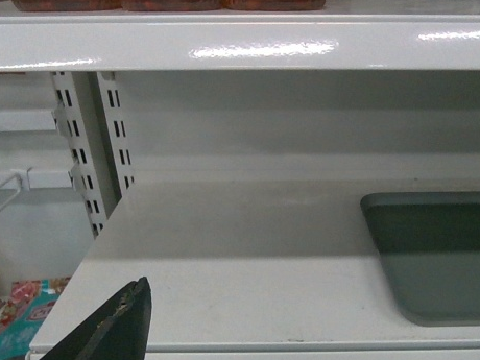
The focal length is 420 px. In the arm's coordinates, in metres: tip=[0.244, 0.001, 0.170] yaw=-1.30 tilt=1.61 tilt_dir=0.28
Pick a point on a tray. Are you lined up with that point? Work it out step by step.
Tray: pixel (424, 263)
Spot straight below the gripper: below the image
Error right in the image ≈ 0.163 m
Error up in the image ≈ 0.327 m
Image right, in the arm's axes = (cos(yaw), sin(yaw)) = (cos(-1.30), sin(-1.30)) = (0.267, -0.964)
Image up, in the arm's axes = (-sin(yaw), cos(yaw)) = (0.964, 0.267)
Move = error right × image right + error up × image up = 0.163 × (0.267, -0.964) + 0.327 × (0.964, 0.267) = (0.359, -0.070) m
New position = tip + move = (0.244, 0.001) + (0.359, -0.070) = (0.603, -0.069) m
Distance to move = √(0.359² + (-0.070)²) = 0.366 m
Lined up (within 0.02 m)? 0.366 ≥ 0.02, so no
